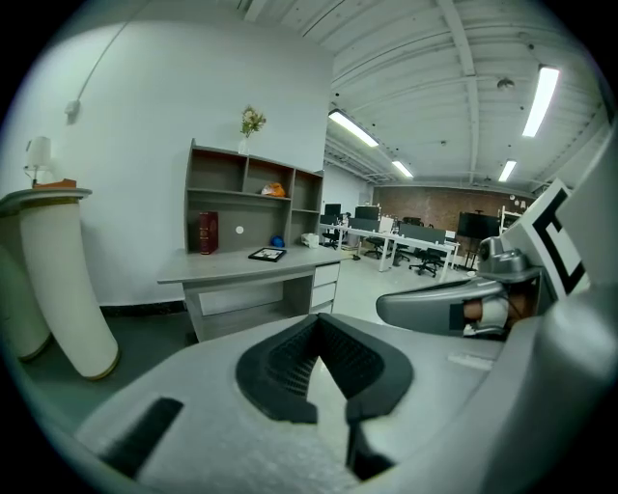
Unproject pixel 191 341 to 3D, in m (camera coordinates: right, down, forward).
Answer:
(-0.730, 0.581, 0.631)

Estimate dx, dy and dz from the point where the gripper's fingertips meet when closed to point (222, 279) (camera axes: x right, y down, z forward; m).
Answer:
(-0.353, 0.078, 0.388)

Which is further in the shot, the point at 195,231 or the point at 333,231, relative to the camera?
the point at 333,231

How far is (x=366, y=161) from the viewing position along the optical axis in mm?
3885

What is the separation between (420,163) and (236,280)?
522.0 cm

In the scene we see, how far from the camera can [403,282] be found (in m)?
2.38

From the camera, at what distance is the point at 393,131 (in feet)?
7.69

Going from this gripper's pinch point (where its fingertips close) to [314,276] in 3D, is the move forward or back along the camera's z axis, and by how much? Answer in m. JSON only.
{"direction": "forward", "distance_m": 0.708}

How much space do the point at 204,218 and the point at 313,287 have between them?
699 mm

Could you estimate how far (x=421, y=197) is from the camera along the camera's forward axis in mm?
4561

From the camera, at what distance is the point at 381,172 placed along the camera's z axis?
4.55 meters

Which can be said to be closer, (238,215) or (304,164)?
(238,215)

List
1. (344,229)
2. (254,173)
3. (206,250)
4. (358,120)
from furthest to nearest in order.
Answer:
(344,229) → (358,120) → (254,173) → (206,250)

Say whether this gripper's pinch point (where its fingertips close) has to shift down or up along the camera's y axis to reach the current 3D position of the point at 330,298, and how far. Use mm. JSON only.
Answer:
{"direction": "down", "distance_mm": 318}

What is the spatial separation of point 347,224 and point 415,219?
2.62 metres

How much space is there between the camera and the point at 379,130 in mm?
2442

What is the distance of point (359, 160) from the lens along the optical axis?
3.84 m

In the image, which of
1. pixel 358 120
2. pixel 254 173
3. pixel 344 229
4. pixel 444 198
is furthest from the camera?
pixel 444 198

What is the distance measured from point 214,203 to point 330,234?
11.377 feet

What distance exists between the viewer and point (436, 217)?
13.828 feet

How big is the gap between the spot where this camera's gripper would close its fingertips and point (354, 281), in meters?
2.38

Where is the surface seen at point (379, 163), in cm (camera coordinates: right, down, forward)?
(209.8, -259.5, 405.3)

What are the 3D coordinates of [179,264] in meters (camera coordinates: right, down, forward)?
(-0.570, 0.085, 0.490)

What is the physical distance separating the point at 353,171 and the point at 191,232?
16.601 feet

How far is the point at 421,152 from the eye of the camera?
2.85m

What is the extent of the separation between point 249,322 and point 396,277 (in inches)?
107.02

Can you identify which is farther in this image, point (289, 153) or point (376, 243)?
point (376, 243)
